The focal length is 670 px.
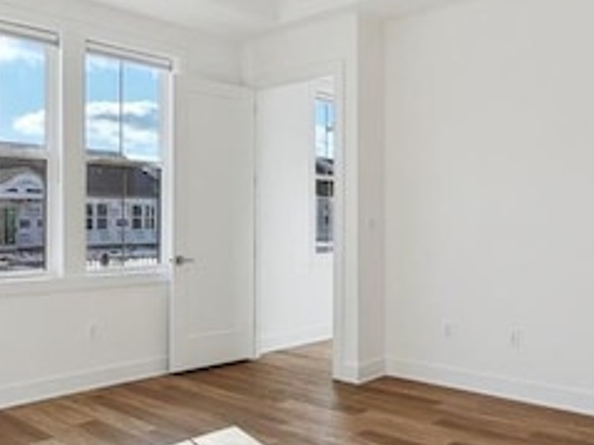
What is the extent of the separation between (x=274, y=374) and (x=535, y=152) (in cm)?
252

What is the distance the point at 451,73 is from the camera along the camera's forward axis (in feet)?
16.7

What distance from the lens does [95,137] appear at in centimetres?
487

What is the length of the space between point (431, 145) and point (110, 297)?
8.70 ft

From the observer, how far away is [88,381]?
4.70 metres

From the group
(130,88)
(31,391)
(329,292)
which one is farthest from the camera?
(329,292)

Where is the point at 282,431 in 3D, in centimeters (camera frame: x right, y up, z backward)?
(-11, -122, -393)

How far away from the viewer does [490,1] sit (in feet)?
16.0

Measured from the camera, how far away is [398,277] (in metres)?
5.36

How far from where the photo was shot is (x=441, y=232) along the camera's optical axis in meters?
5.14

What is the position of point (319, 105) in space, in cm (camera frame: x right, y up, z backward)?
(20, 122, -714)

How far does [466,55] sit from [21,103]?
10.3 ft

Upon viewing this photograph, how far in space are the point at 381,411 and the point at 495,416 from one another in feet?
2.28

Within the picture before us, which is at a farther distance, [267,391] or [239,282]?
[239,282]

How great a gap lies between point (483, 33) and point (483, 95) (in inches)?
17.0

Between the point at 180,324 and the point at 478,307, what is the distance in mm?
2256

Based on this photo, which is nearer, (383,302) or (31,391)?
(31,391)

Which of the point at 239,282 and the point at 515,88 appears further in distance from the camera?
the point at 239,282

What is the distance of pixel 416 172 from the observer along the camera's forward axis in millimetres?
5277

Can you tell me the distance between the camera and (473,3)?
496 centimetres

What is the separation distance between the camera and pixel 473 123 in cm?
498

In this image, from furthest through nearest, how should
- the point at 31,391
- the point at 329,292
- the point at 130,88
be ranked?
the point at 329,292 → the point at 130,88 → the point at 31,391

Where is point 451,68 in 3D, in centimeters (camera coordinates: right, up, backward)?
(109, 112, -509)
